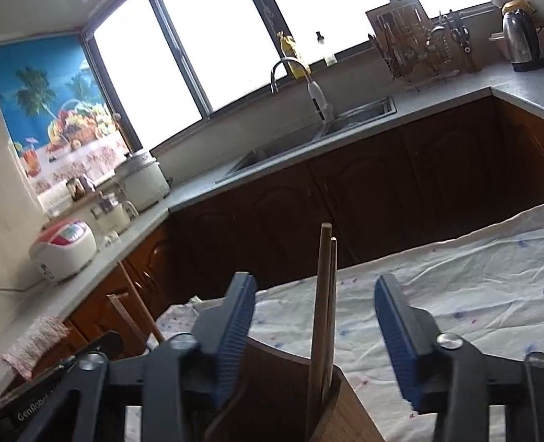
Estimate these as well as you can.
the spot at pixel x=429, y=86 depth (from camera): 1.171 m
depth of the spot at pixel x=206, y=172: 1.843 m
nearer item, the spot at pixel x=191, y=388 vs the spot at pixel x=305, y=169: the spot at pixel x=191, y=388
